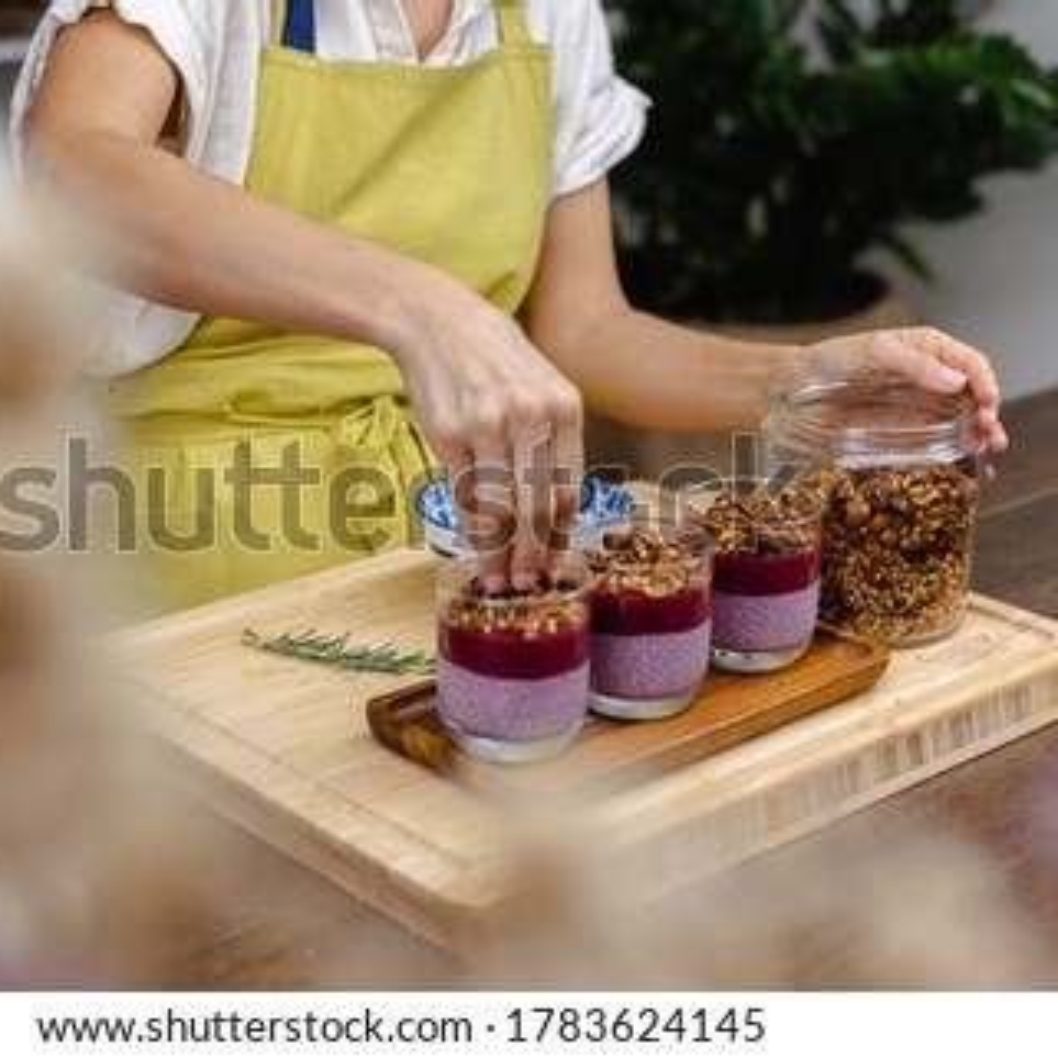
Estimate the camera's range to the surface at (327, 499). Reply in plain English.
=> Depth: 1.71 meters.
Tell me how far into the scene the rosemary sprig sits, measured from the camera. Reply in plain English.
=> 1.42 meters or so.
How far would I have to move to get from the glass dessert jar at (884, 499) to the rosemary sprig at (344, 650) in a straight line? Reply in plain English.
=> Around 0.27 meters, point to point.
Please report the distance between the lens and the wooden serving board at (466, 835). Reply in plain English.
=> Roughly 1.23 meters from the viewpoint.
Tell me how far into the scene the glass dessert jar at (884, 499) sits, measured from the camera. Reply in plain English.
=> 1.40 meters or so.
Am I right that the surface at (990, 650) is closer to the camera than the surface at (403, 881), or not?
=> no
